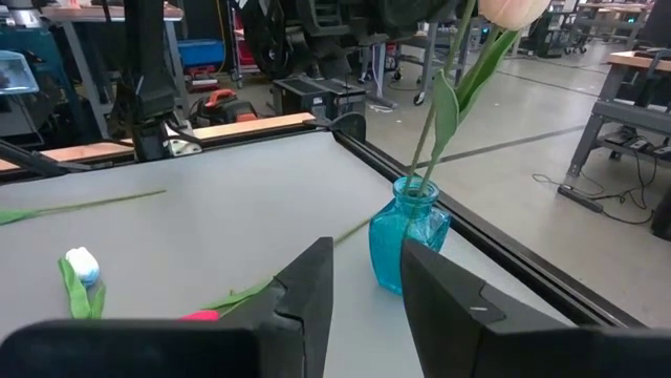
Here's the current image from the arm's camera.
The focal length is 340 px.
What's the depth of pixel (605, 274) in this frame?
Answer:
I'd say 156 cm.
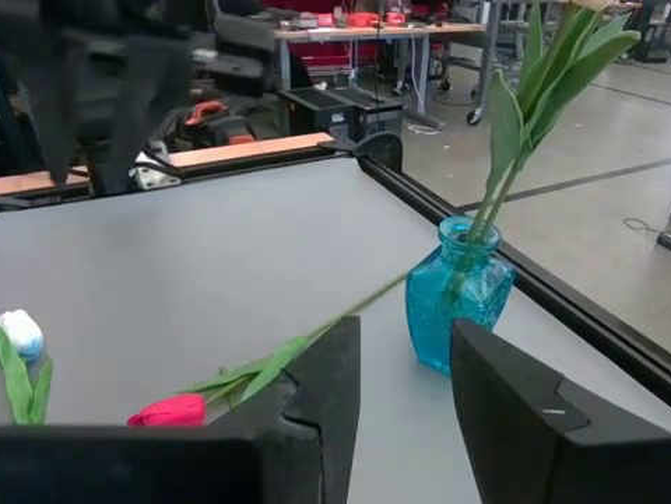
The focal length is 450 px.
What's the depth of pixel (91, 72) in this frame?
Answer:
I'd say 26 cm.
